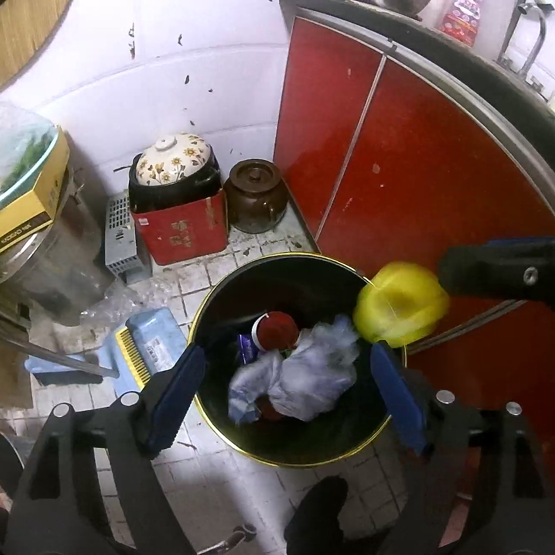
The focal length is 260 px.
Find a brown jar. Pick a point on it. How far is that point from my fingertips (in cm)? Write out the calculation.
Where the fingertips would meet: at (284, 345), depth ≈ 13.1 cm
Brown jar: at (256, 194), depth ≈ 75.4 cm
Ahead = object depth − fingertip depth = 75.4 − 13.1 = 62.3 cm
Right of the fingertips ≈ -8.3 cm
Down from the fingertips ≈ -28.2 cm
Straight-line distance = √(ahead² + right² + down²) = √(62.3² + (-8.3)² + (-28.2)²) = 68.9 cm
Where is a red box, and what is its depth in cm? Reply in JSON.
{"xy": [180, 231], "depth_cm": 70.1}
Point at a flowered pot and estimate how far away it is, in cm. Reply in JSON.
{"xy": [172, 160], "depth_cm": 57.9}
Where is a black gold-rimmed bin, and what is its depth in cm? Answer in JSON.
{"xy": [284, 444], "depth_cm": 28.1}
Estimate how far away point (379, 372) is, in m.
0.100
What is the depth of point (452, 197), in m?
0.290
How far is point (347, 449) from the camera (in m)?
0.228
